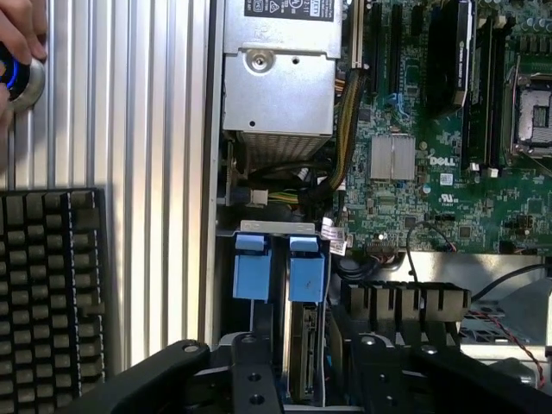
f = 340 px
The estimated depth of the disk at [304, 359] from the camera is 0.212 m.
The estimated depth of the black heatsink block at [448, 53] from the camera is 0.286 m.
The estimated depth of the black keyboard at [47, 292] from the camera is 0.323 m.
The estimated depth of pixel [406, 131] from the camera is 0.343 m.
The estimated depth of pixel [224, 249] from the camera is 0.207 m.
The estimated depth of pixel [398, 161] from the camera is 0.333 m.
